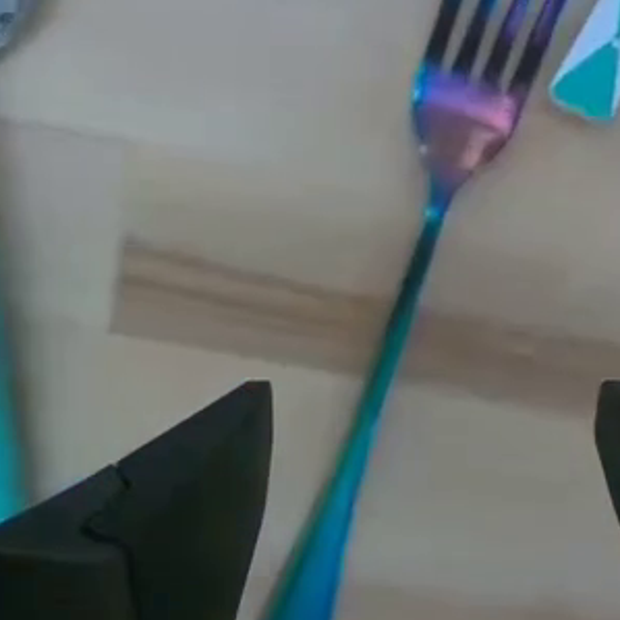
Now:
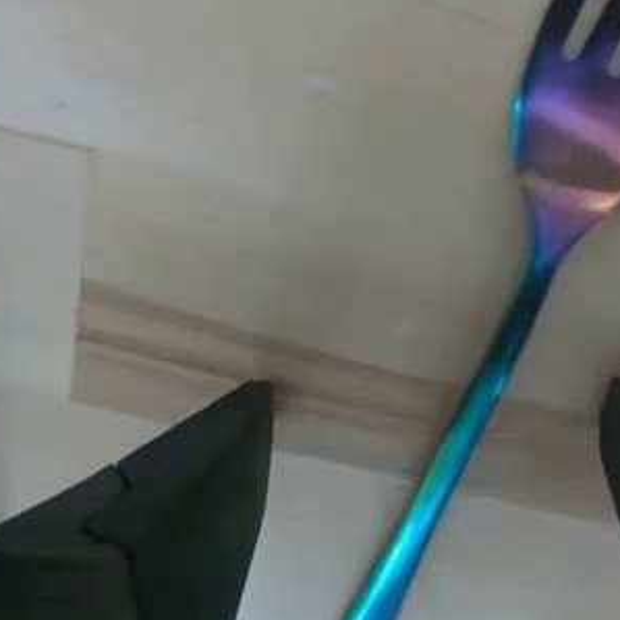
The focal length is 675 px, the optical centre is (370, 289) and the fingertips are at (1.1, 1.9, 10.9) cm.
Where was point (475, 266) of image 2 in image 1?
[392, 211]
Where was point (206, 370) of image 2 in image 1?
[210, 300]
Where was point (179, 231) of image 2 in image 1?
[191, 196]
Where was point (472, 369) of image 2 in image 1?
[394, 291]
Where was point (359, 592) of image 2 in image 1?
[320, 499]
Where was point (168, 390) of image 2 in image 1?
[183, 318]
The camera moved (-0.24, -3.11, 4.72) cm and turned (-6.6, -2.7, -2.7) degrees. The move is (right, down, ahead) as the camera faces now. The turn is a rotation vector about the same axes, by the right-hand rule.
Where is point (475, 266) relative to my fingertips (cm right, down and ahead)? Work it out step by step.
In image 1: (392, 211)
Lens distortion: small
With the camera's turn undone = (392, 211) rotated by (6.6, 2.7, 2.7) degrees = (430, 132)
Parallax in y = 132 − 266 = -134 px
Pixels from centre = 132 − 289 = -157 px
Depth = (focal length × move down − pixels from centre × move ahead) ÷ parallax = (675 × (-3.11) − (-157) × 4.72) ÷ (-134) = (-2099.25 − (-741.04)) ÷ (-134) = -1358.21 ÷ (-134) = 10.1 cm
Right of the camera = (x − centre x) × depth ÷ focal length = (475 − 370) × 10.1 ÷ 675 = 1.6 cm
Down from the camera = (y − centre y) × depth ÷ focal length = (266 − 289) × 10.1 ÷ 675 = -0.3 cm
Offset = (right, down, depth) − fingertips = (1.6, -0.3, 10.1) − (1.1, 1.9, 10.9) = (0.5, -2.2, -0.8) cm
Between the fingers? no
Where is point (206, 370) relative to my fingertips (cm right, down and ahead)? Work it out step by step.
In image 1: (210, 300)
Lens distortion: small
With the camera's turn undone = (210, 300) rotated by (6.6, 2.7, 2.7) degrees = (244, 216)
Parallax in y = 216 − 370 = -154 px
Pixels from centre = 216 − 289 = -73 px
Depth = (focal length × move down − pixels from centre × move ahead) ÷ parallax = (675 × (-3.11) − (-73) × 4.72) ÷ (-154) = (-2099.25 − (-344.56)) ÷ (-154) = -1754.69 ÷ (-154) = 11.4 cm
Right of the camera = (x − centre x) × depth ÷ focal length = (206 − 370) × 11.4 ÷ 675 = -2.8 cm
Down from the camera = (y − centre y) × depth ÷ focal length = (370 − 289) × 11.4 ÷ 675 = 1.4 cm
Offset = (right, down, depth) − fingertips = (-2.8, 1.4, 11.4) − (1.1, 1.9, 10.9) = (-3.9, -0.5, 0.5) cm
Between the fingers? maybe
